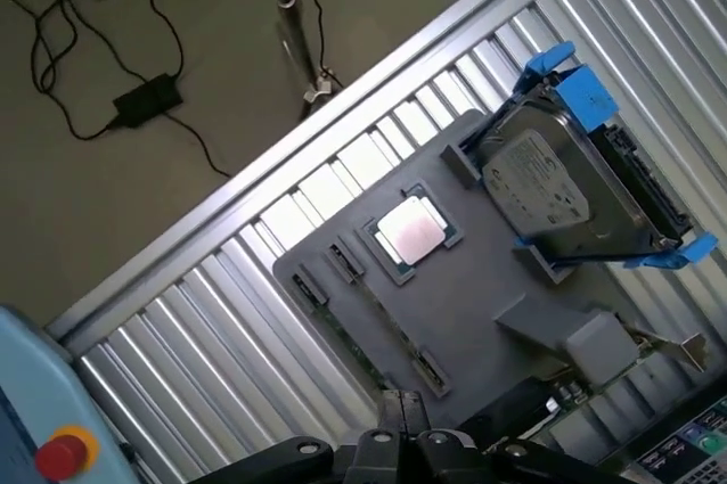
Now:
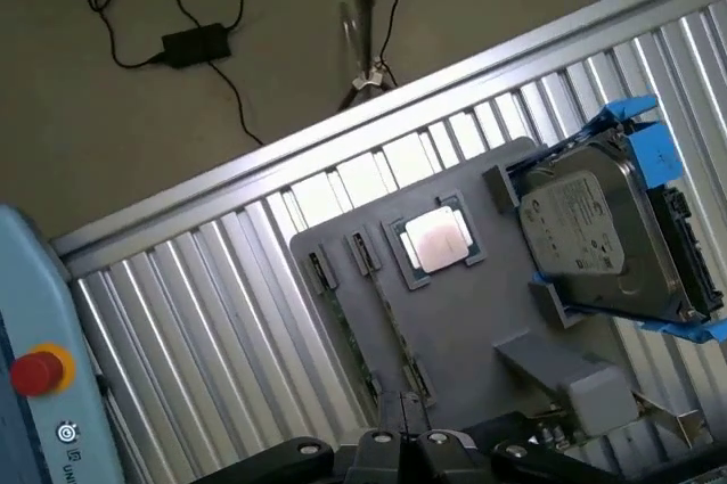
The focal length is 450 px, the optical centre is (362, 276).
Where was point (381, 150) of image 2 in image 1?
[337, 159]
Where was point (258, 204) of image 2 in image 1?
[232, 241]
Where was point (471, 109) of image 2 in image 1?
[413, 97]
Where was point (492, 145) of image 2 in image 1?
[443, 125]
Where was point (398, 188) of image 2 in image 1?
[362, 191]
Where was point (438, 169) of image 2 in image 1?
[396, 162]
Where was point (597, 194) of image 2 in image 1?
[545, 149]
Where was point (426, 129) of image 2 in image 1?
[375, 127]
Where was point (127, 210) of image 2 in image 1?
[110, 279]
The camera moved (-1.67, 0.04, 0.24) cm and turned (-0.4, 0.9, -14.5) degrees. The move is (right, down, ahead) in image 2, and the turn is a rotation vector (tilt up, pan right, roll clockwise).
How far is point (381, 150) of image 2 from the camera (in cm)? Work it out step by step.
Same point in image 1: (337, 159)
Lens distortion: small
Without the rotation = (337, 159) rotated by (0.4, -0.9, 14.5) degrees = (360, 152)
Parallax in x = 360 - 381 = -21 px
Pixels from centre = 360 - 362 = -2 px
Depth = (focal length * move right - pixels from centre * move ahead) / parallax = (450 * (-1.67) - (-2) * 0.24) / (-21) = (-751.5 - (-0.48)) / (-21) = -751.02 / (-21) = 35.8 cm
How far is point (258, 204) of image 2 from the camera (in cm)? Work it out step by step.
Same point in image 1: (232, 241)
Lens distortion: small
Without the rotation = (232, 241) rotated by (0.4, -0.9, 14.5) degrees = (238, 205)
Parallax in x = 238 - 258 = -20 px
Pixels from centre = 238 - 362 = -124 px
Depth = (focal length * move right - pixels from centre * move ahead) / parallax = (450 * (-1.67) - (-124) * 0.24) / (-20) = (-751.5 - (-29.76)) / (-20) = -721.74 / (-20) = 36.1 cm
